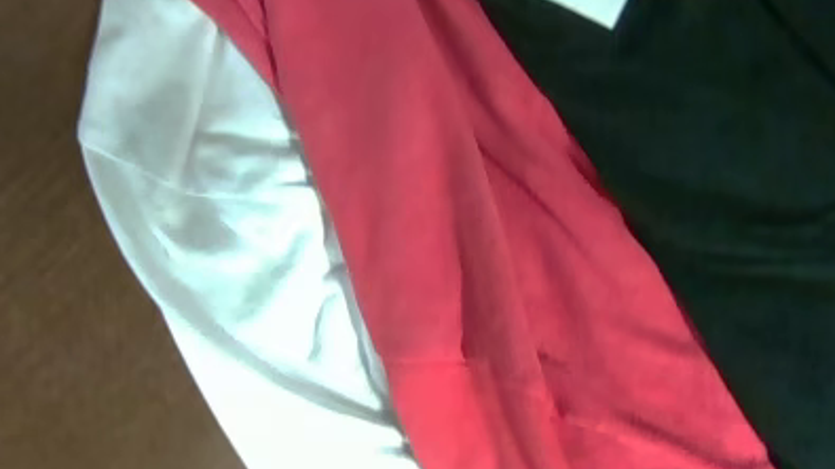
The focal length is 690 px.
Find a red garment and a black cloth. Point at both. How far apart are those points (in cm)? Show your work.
Red garment: pixel (586, 446), depth ≈ 22.6 cm
Black cloth: pixel (821, 100), depth ≈ 19.8 cm
Offset in the image plane ≈ 12.3 cm
Depth offset = 22.6 - 19.8 = 2.8 cm
Total distance = √(offset in the image plane² + depth offset²) = √(12.3² + 2.8²) = 12.6 cm
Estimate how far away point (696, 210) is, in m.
0.210
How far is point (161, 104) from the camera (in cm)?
23.1
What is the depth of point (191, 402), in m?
0.255
